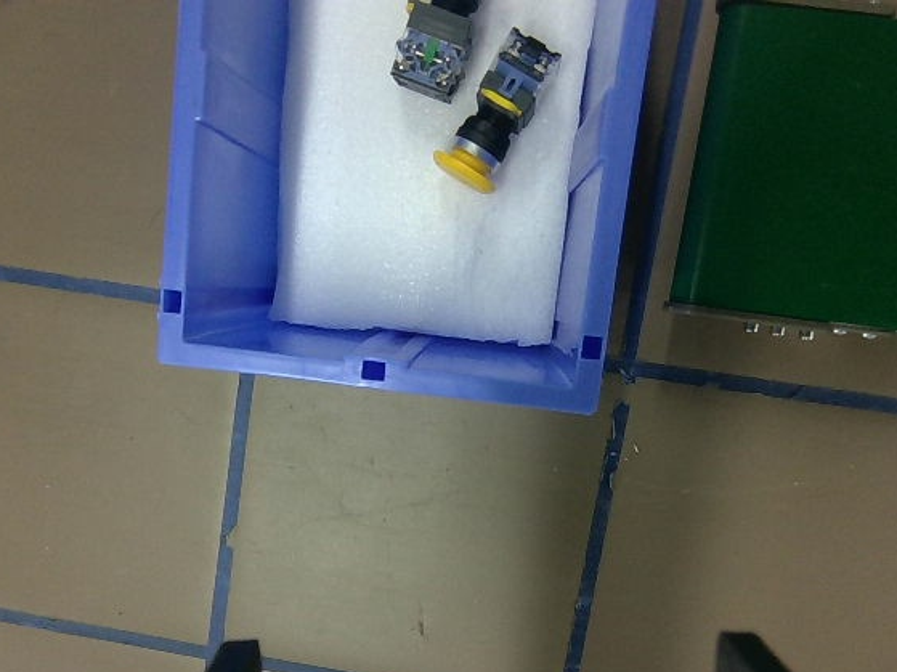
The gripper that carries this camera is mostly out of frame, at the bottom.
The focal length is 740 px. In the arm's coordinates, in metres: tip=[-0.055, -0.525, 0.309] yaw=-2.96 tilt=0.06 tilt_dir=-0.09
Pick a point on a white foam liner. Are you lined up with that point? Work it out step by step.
White foam liner: at (422, 255)
Where the gripper would land: (477, 430)
Gap right in the image ≈ -0.030 m
Gap up in the image ≈ 0.108 m
Image right, in the arm's axes = (cos(yaw), sin(yaw)) = (cos(-2.96), sin(-2.96)) = (-0.984, -0.181)
Image up, in the arm's axes = (-sin(yaw), cos(yaw)) = (0.181, -0.984)
Move = gap right · image right + gap up · image up = -0.030 · (-0.984, -0.181) + 0.108 · (0.181, -0.984) = (0.049, -0.101) m
New position = tip + move = (-0.055, -0.525) + (0.049, -0.101) = (-0.006, -0.626) m
Length of the move = √(0.049² + (-0.101)²) = 0.112 m
Lined up (within 0.02 m)? 0.112 ≥ 0.02, so no
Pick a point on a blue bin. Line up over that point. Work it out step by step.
Blue bin: at (371, 366)
Where the gripper would land: (477, 430)
Gap right in the image ≈ -0.047 m
Gap up in the image ≈ 0.051 m
Image right, in the arm's axes = (cos(yaw), sin(yaw)) = (cos(-2.96), sin(-2.96)) = (-0.984, -0.181)
Image up, in the arm's axes = (-sin(yaw), cos(yaw)) = (0.181, -0.984)
Move = gap right · image right + gap up · image up = -0.047 · (-0.984, -0.181) + 0.051 · (0.181, -0.984) = (0.055, -0.042) m
New position = tip + move = (-0.055, -0.525) + (0.055, -0.042) = (0.000, -0.567) m
Length of the move = √(0.055² + (-0.042)²) = 0.069 m
Lined up to begin with (within 0.02 m)? 0.069 ≥ 0.02, so no
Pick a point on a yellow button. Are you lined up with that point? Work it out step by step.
Yellow button: at (499, 101)
Where the gripper would land: (477, 430)
Gap right in the image ≈ 0.014 m
Gap up in the image ≈ 0.182 m
Image right, in the arm's axes = (cos(yaw), sin(yaw)) = (cos(-2.96), sin(-2.96)) = (-0.984, -0.181)
Image up, in the arm's axes = (-sin(yaw), cos(yaw)) = (0.181, -0.984)
Move = gap right · image right + gap up · image up = 0.014 · (-0.984, -0.181) + 0.182 · (0.181, -0.984) = (0.019, -0.182) m
New position = tip + move = (-0.055, -0.525) + (0.019, -0.182) = (-0.036, -0.707) m
Length of the move = √(0.019² + (-0.182)²) = 0.183 m
Lined up (within 0.02 m)? 0.183 ≥ 0.02, so no
